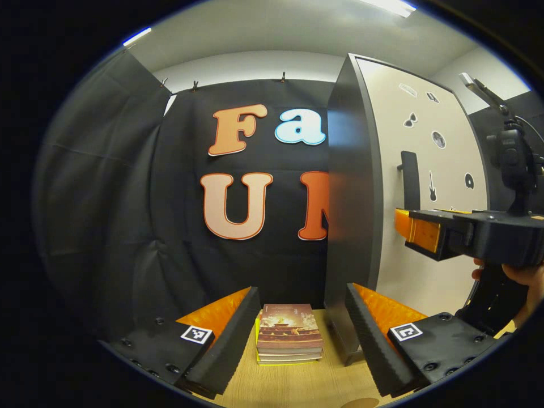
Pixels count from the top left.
For the spot at <330, 252> versus the long black bar handle @ <409, 179>, closer to the camera is the long black bar handle @ <409, 179>.
For the spot at <340, 285> versus the spot at <309, 124>, closer to the camera is the spot at <340, 285>.
For the spot at <189, 84> versus the spot at <285, 170>, closer to the camera is the spot at <285, 170>.
For the spot at <205, 317> versus the spot at <266, 259>, closer to the camera is the spot at <205, 317>.
The segment joining the spot at <266, 259> and the long black bar handle @ <409, 179> has a length of 61.6 centimetres.
Measured in 3D, the distance from the spot at <285, 170> to the spot at <309, 124> is 28.5 centimetres.
